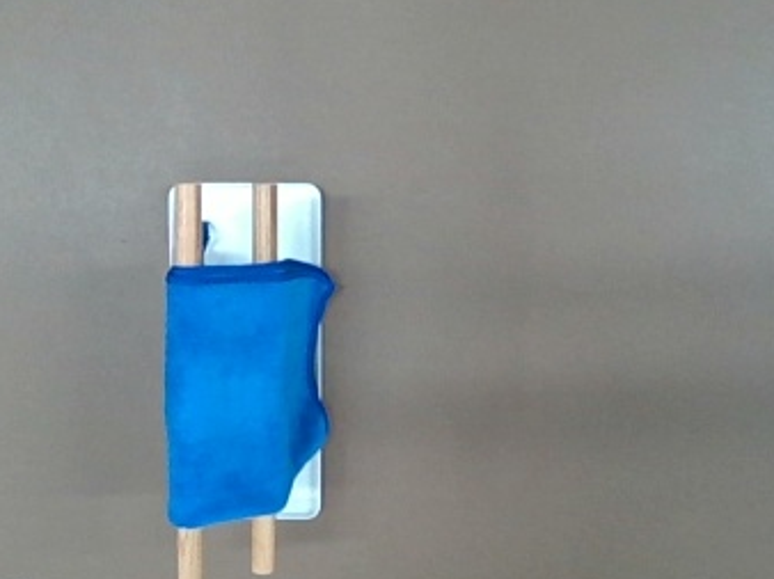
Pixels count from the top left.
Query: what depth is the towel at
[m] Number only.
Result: 0.519
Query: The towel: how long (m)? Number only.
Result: 0.150
